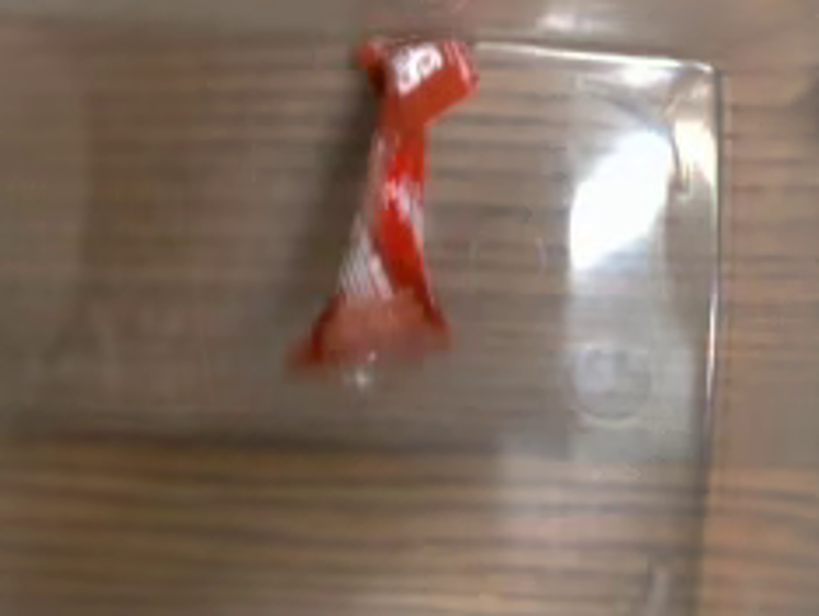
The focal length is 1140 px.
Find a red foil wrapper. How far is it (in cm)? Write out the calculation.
Position in the image: (379, 327)
Opposite edges: (364, 376), (435, 44)
Size in the image = √((435 − 364)² + (376 − 44)²) = 340 px
Real size ≈ 8.2 cm
Distance from the camera = focal length × real size ÷ size in the image = 1140 × 8.2 ÷ 340 = 27.5 cm
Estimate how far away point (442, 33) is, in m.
0.277
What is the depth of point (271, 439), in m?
0.276
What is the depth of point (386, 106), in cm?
27.7
